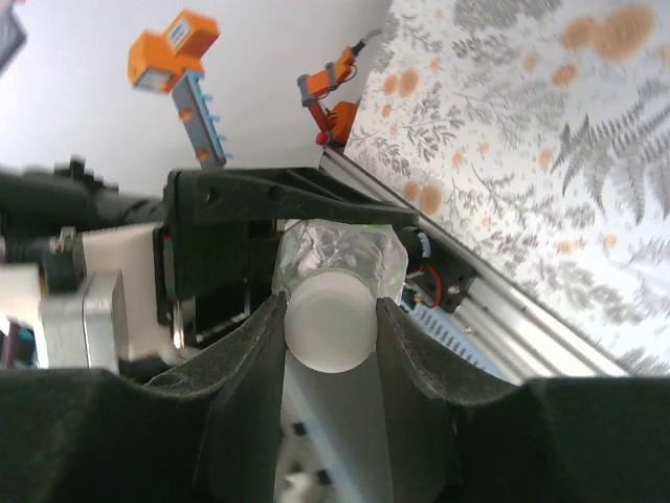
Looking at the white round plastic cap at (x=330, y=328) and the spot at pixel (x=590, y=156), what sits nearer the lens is the white round plastic cap at (x=330, y=328).
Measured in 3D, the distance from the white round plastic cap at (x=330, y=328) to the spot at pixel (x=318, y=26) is 658 mm.
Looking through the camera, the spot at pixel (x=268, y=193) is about 198 mm away.
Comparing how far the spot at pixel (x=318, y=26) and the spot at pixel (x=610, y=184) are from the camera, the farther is the spot at pixel (x=318, y=26).
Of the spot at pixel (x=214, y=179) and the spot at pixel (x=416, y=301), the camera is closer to the spot at pixel (x=214, y=179).
